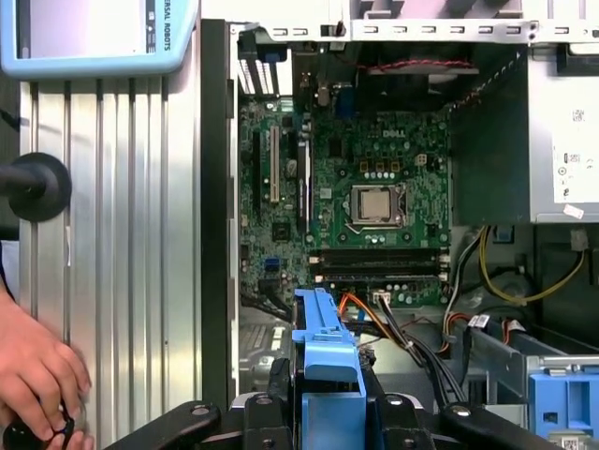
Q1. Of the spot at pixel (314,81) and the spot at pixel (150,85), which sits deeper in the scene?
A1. the spot at pixel (150,85)

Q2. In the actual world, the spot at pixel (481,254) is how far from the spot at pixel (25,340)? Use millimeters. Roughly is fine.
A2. 518 mm

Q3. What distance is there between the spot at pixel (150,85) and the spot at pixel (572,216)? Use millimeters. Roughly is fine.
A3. 458 mm

